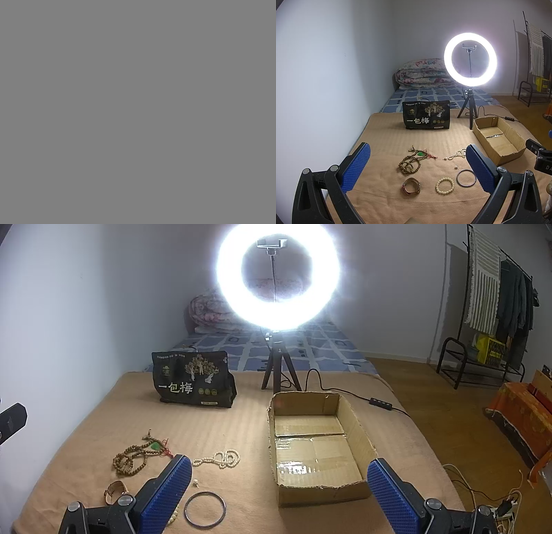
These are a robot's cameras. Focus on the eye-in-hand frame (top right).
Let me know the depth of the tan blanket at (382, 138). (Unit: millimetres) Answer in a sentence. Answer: The distance from the camera to the tan blanket at (382, 138) is 550 millimetres.
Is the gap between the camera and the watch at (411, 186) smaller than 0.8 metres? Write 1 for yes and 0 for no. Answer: 1
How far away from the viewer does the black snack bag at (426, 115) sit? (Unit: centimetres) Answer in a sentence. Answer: Relative to the camera, the black snack bag at (426, 115) sits at a depth of 57.3 centimetres.
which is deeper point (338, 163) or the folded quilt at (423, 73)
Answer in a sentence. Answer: Ranking point (338, 163) and the folded quilt at (423, 73) by depth, the farther comes out as the folded quilt at (423, 73).
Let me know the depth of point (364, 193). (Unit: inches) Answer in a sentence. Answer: Point (364, 193) lies at roughly 11.4 inches from the camera.
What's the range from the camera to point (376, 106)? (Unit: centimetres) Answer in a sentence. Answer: Along the camera's viewing axis, point (376, 106) is 84.4 centimetres out.
